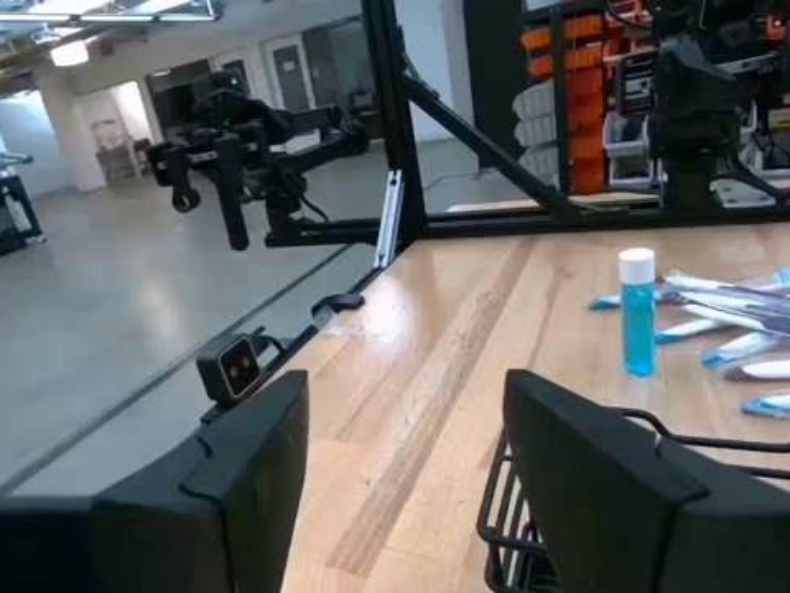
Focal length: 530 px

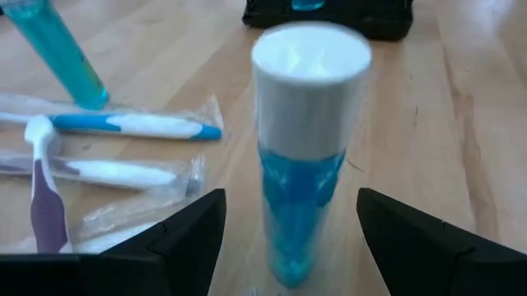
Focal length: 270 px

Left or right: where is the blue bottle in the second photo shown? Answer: left
